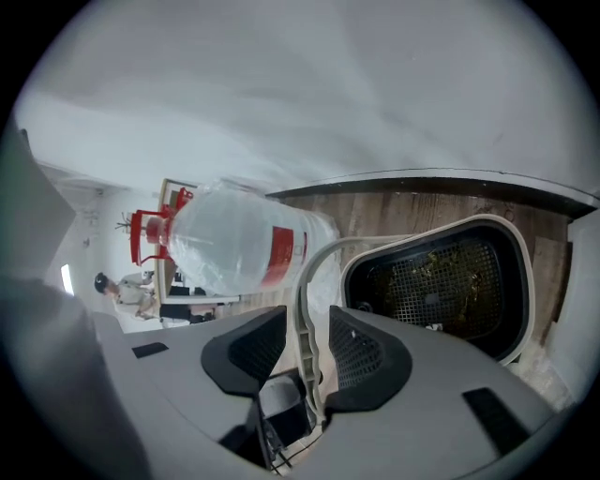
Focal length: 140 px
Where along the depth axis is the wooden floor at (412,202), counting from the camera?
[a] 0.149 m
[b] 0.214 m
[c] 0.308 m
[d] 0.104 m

[c] 0.308 m

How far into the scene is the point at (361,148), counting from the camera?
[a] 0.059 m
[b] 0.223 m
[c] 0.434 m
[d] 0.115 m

[b] 0.223 m

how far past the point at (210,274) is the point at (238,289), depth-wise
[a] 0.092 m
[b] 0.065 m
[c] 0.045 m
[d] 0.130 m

[c] 0.045 m

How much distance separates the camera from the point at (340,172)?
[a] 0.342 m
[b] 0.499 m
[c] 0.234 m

[a] 0.342 m

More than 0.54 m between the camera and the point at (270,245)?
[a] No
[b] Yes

[a] No

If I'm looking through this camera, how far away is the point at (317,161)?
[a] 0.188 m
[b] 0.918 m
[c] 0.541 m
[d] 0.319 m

[d] 0.319 m

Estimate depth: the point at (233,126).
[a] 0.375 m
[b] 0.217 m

[b] 0.217 m

